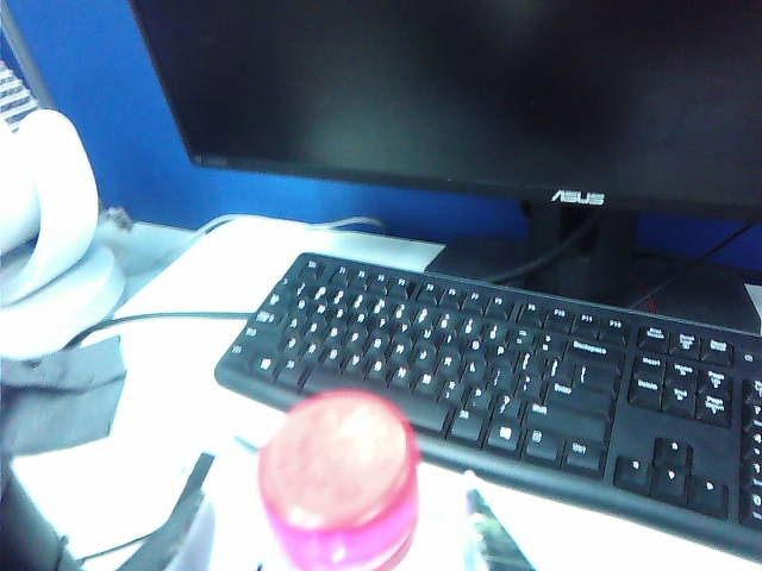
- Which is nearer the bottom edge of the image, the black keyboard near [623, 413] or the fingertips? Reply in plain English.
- The fingertips are nearer the bottom of the image than the black keyboard near [623, 413].
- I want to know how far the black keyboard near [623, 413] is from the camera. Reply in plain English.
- I'd estimate 342 millimetres.
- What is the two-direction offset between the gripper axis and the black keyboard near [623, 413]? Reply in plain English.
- You'd move 153 millimetres right and 167 millimetres down.
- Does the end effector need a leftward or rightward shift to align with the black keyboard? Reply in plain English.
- That's right.
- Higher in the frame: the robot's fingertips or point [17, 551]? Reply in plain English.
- In the frame, the robot's fingertips appear higher than point [17, 551].
